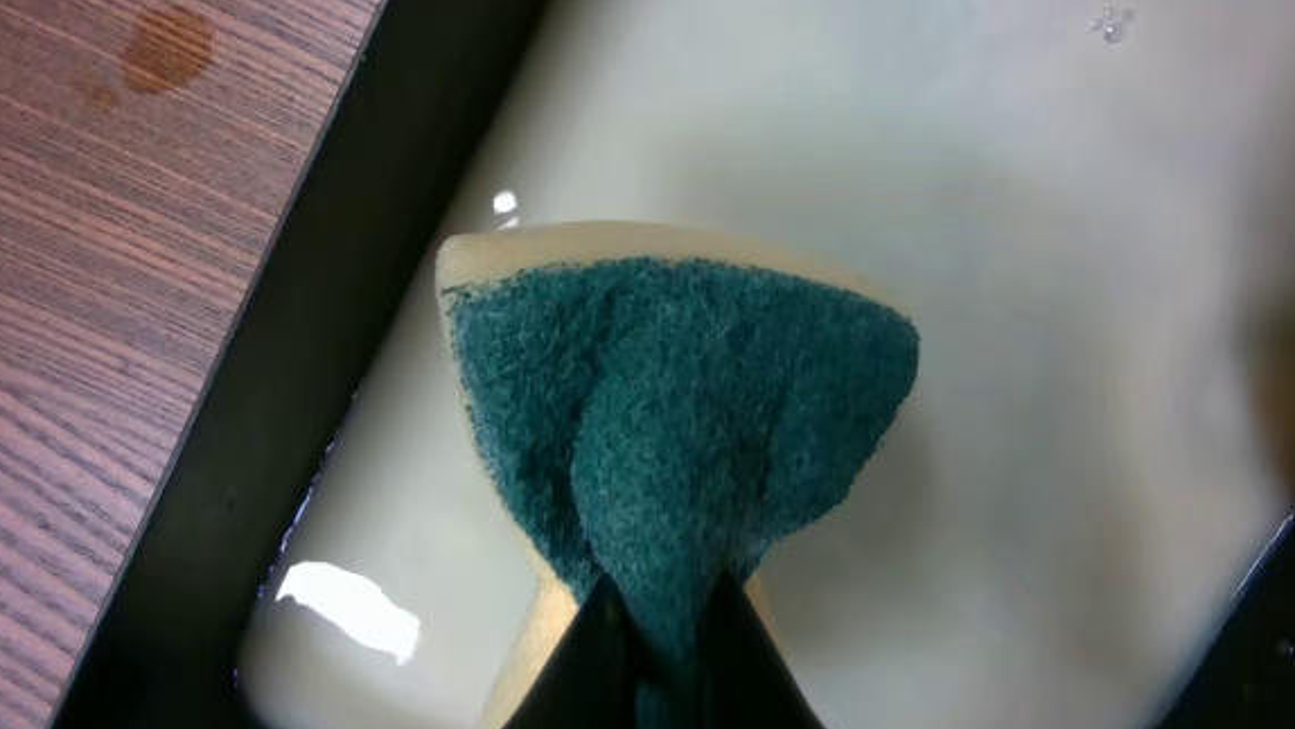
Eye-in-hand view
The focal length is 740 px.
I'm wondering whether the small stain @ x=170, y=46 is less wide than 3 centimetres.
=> Yes.
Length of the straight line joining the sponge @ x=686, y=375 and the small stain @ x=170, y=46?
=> 13.0 centimetres.
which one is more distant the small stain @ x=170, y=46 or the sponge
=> The small stain.
